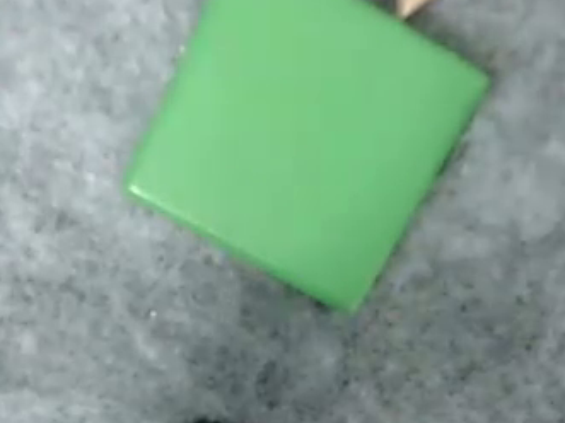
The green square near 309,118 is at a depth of 10 centimetres.
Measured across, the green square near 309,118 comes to 3 centimetres.
